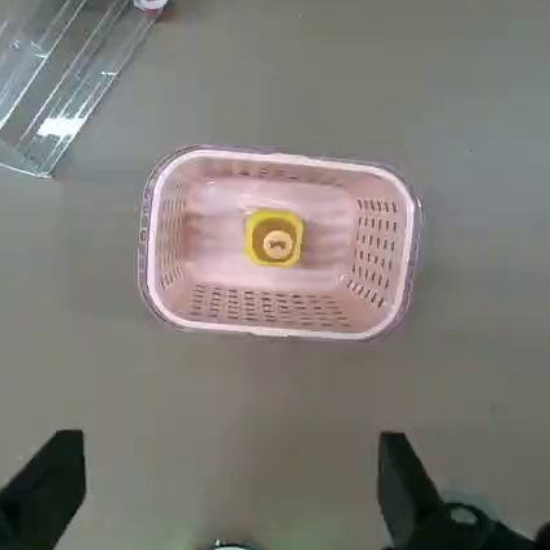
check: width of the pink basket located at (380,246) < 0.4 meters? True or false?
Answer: True
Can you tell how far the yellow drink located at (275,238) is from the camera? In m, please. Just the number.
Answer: 0.493
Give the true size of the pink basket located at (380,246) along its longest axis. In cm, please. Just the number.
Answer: 30.1
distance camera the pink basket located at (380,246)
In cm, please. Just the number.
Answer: 61.8
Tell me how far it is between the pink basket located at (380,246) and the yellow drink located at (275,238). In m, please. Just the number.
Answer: 0.182
